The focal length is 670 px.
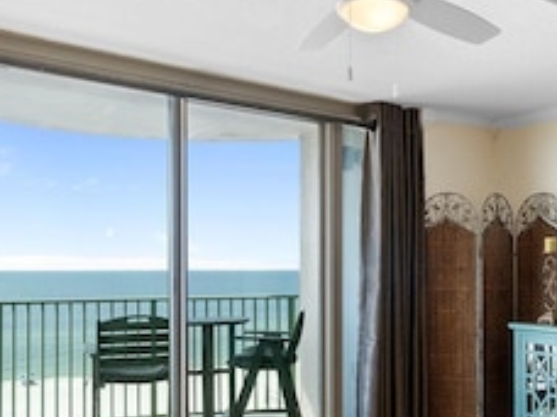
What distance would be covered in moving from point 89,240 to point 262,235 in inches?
42.1

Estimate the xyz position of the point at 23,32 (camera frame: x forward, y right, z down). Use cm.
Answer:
(345, -116, -80)

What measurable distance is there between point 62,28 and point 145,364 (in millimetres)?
1833

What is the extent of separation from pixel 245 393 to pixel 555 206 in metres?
2.51

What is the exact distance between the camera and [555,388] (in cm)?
391

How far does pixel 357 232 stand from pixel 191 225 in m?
1.17

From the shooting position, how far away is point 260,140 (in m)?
4.54

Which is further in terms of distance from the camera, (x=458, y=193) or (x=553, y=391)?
(x=458, y=193)

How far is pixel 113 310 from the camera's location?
14.3 ft

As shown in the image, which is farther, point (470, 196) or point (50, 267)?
point (470, 196)

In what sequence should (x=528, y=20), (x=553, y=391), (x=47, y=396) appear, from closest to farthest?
1. (x=528, y=20)
2. (x=553, y=391)
3. (x=47, y=396)

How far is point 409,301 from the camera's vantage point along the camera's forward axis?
4469 millimetres

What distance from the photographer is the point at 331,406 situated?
14.4ft

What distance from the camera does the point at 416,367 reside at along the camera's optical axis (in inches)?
175

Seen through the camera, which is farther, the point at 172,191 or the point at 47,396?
the point at 47,396

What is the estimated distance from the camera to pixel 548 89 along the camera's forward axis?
162 inches

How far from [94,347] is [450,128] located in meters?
2.87

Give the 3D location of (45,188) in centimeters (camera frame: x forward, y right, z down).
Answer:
(401, -127, -8)

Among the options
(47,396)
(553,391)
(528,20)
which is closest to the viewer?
(528,20)

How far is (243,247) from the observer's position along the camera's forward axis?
4.43 meters

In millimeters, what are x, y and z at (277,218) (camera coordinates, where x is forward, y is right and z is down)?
(4546, 23, 84)

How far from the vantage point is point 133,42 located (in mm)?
3559

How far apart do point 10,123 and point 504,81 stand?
2.82 m
